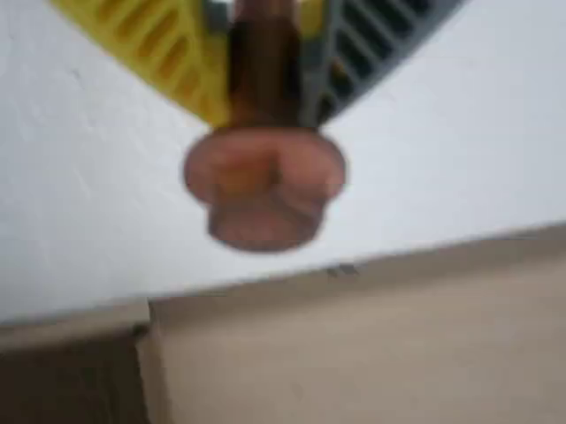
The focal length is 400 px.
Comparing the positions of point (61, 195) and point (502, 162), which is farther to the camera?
point (61, 195)

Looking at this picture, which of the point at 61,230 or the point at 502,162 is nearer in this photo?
the point at 502,162

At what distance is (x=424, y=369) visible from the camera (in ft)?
0.730

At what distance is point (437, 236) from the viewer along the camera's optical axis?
22.3cm

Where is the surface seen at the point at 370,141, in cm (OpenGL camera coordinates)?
(5.6, 3.8, -23.4)

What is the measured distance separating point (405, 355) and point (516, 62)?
169 mm

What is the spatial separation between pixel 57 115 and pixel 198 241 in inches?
5.66

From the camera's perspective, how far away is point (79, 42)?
288 millimetres

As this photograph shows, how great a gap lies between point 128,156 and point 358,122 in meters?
0.157

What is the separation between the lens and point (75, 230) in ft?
0.949

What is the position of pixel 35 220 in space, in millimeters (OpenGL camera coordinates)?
(-176, -10, -299)

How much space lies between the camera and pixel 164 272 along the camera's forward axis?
0.267 m

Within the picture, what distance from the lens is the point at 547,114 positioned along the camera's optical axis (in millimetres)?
208

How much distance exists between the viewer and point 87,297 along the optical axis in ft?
0.932

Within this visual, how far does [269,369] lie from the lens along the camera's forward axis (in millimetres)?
244

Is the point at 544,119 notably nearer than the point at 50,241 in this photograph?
Yes

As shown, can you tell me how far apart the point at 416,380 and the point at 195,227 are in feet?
0.522
